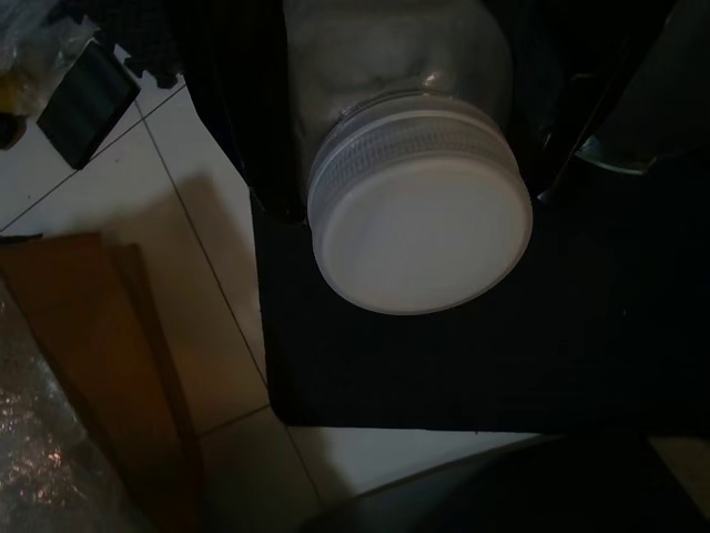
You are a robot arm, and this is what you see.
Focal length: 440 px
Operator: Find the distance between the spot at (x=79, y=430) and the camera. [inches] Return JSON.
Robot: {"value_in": 20.3}
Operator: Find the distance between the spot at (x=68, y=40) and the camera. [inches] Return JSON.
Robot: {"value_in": 32.7}
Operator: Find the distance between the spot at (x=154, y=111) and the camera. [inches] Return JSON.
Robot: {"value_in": 33.1}
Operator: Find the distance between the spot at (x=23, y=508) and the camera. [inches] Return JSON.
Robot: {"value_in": 18.2}
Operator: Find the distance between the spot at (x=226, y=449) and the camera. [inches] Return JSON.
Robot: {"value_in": 33.4}
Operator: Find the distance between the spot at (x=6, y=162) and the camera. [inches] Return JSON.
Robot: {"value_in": 37.9}
